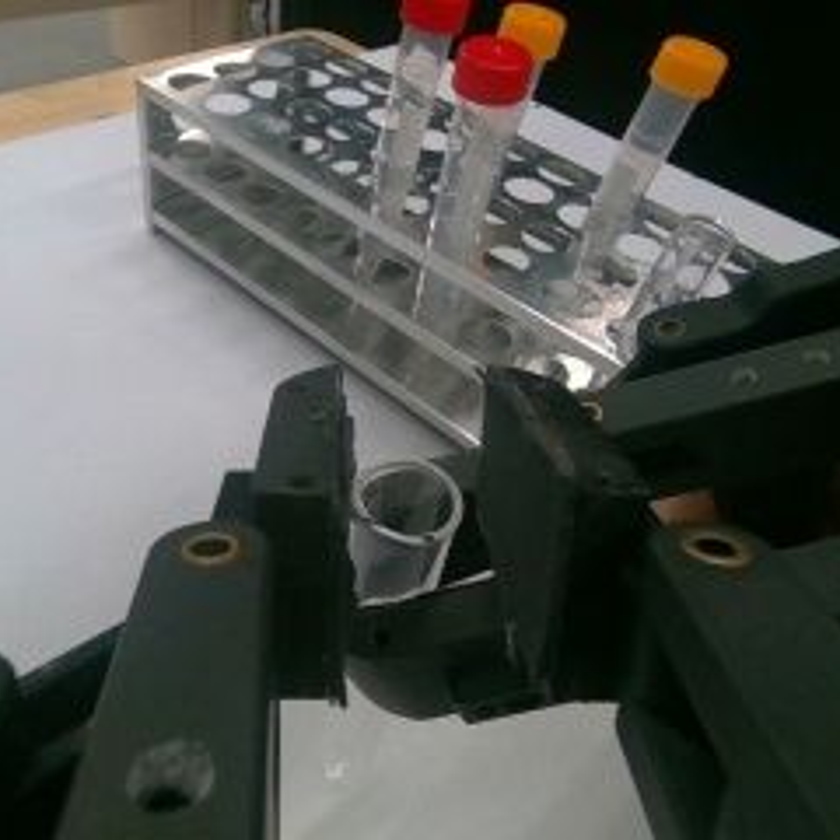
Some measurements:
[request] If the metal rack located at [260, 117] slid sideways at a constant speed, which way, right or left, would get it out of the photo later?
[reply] right
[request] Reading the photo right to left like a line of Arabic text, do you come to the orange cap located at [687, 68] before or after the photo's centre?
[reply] before
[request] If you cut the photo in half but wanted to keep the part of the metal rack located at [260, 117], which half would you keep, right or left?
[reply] left
